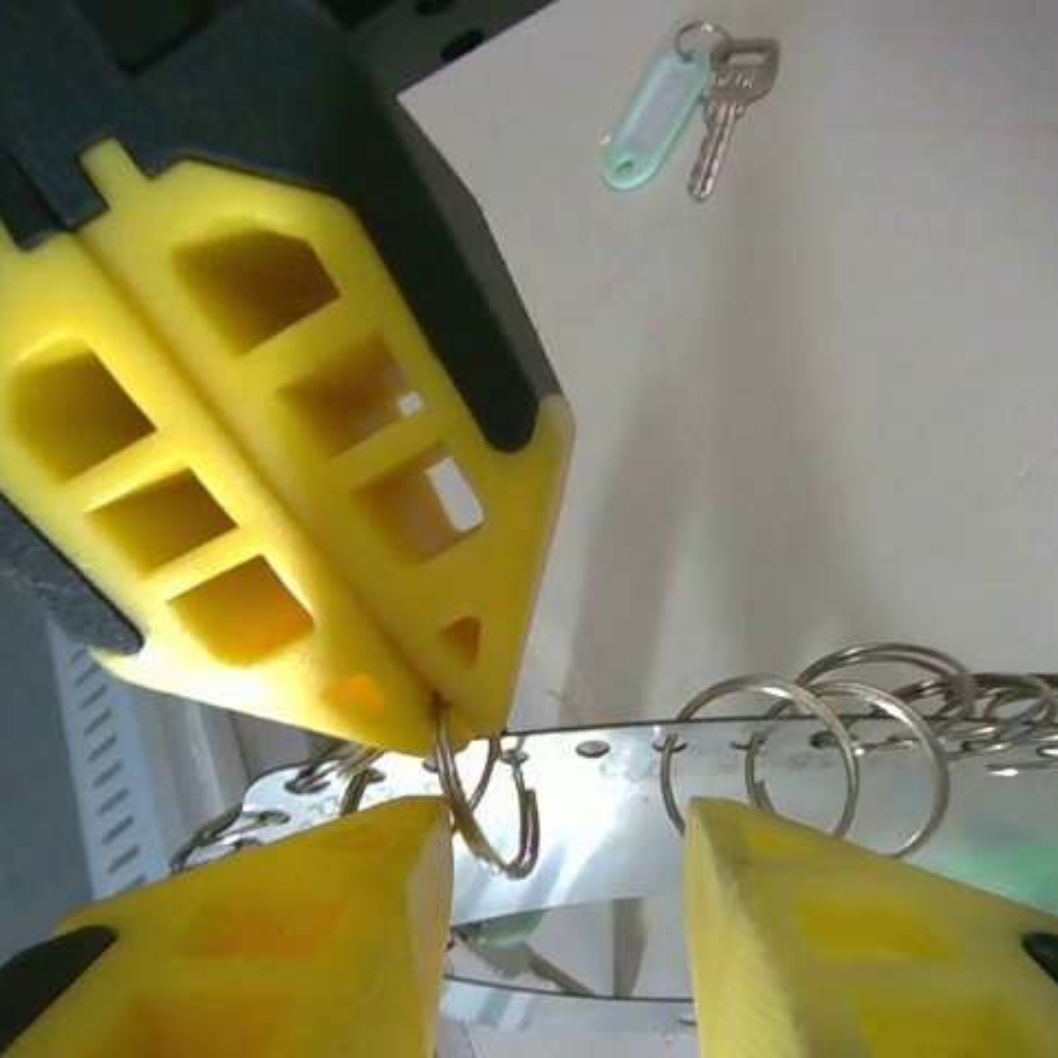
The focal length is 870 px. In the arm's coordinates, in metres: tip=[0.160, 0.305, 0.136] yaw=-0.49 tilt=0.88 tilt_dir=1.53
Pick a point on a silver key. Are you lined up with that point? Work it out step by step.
Silver key: at (743, 65)
Going straight down, the gripper lands at: (814, 817)
Offset right in the picture ~ -0.003 m
Offset up in the picture ~ 0.216 m
Picture right, in the arm's axes = (cos(yaw), sin(yaw)) = (cos(-0.49), sin(-0.49)) = (0.882, -0.471)
Picture up, in the arm's axes = (-sin(yaw), cos(yaw)) = (0.471, 0.882)
Move = offset right * picture right + offset up * picture up = -0.003 * (0.882, -0.471) + 0.216 * (0.471, 0.882) = (0.099, 0.192) m
Target = tip + move = (0.160, 0.305) + (0.099, 0.192) = (0.259, 0.497) m
Length of the move = sqrt(0.099**2 + 0.192**2) = 0.216 m
Lined up (within 0.02 m)? 0.216 >= 0.02, so no
